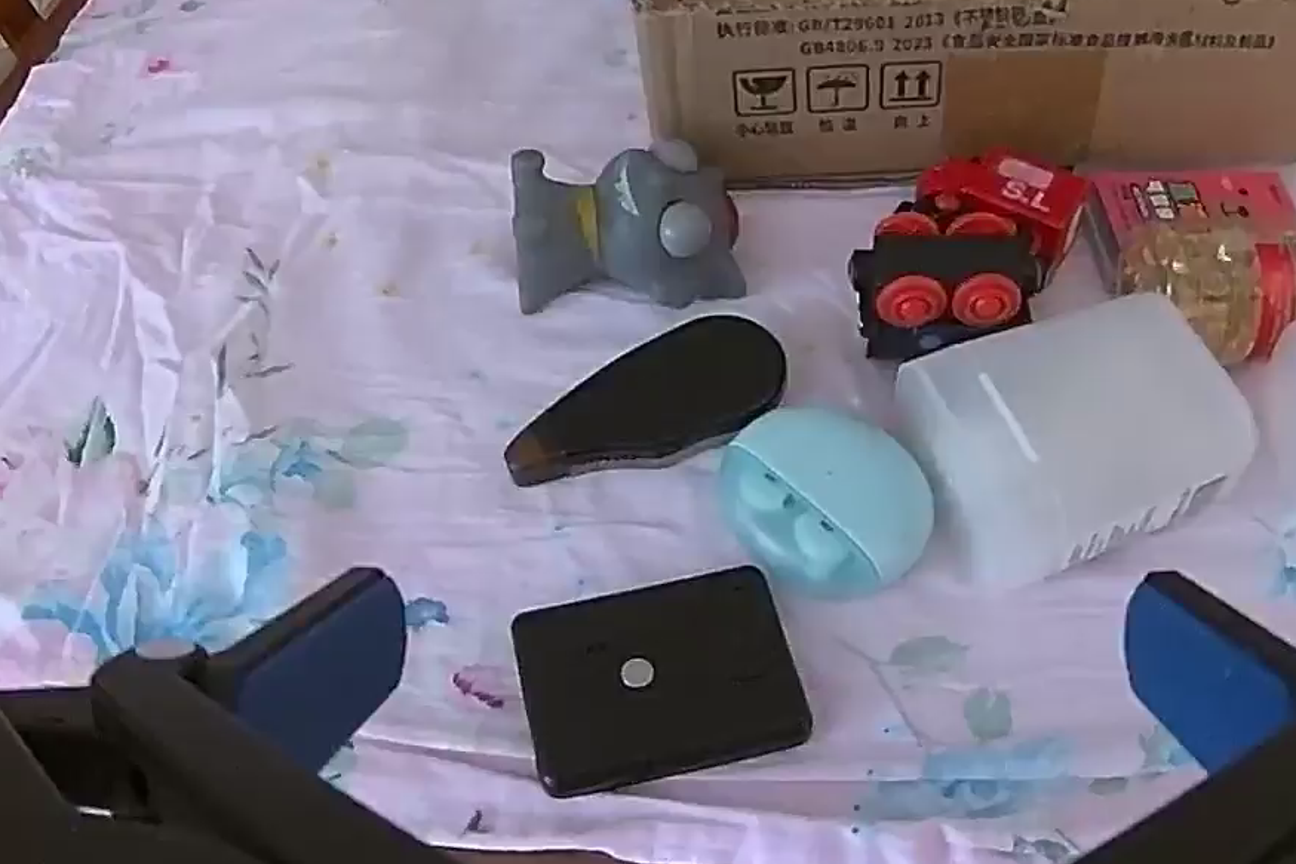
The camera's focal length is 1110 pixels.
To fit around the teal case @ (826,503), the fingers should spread 5.8 centimeters.
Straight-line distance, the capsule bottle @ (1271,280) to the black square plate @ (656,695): 21.0 centimeters.
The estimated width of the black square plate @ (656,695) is 6.8 centimeters.
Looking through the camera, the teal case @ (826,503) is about 28.1 centimeters away.
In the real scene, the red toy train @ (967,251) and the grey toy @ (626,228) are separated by 10.2 centimeters, point to point.
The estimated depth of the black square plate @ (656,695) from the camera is 25.8 centimeters.
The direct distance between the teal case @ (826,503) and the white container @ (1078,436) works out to 6.7 centimeters.
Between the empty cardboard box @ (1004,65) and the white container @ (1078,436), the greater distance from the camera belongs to the empty cardboard box.
